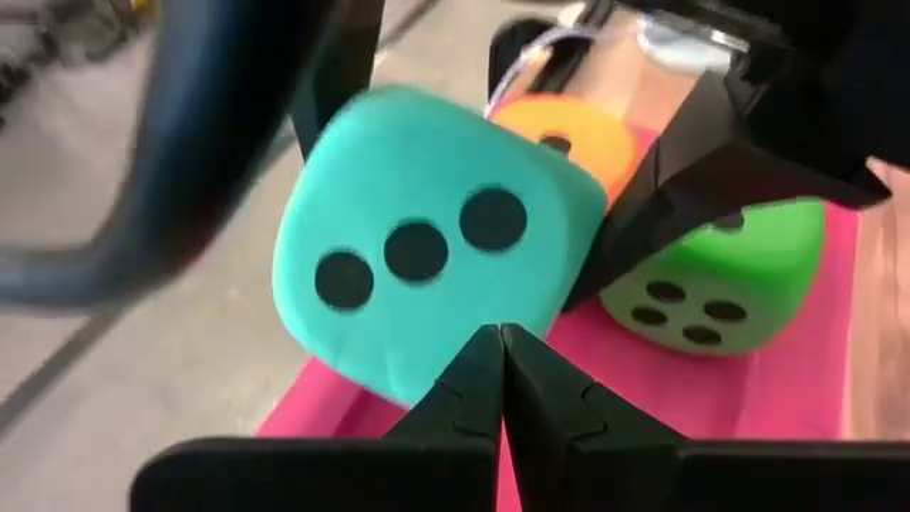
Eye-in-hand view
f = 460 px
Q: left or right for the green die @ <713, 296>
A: right
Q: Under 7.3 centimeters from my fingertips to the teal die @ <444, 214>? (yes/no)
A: yes
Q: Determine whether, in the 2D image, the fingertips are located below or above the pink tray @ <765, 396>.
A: above
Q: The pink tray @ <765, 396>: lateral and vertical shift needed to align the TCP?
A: 13.5 centimeters right, 7.9 centimeters down
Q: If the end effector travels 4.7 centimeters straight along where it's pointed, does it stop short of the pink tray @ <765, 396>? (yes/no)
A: yes
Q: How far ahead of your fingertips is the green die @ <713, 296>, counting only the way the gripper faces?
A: 8.3 centimeters
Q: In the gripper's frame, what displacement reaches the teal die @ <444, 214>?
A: 1.4 centimeters left, 2.7 centimeters up, 1.5 centimeters forward
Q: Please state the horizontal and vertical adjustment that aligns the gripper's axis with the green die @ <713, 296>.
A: 9.8 centimeters right, 2.6 centimeters down
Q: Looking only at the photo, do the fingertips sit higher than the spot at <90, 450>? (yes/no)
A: yes
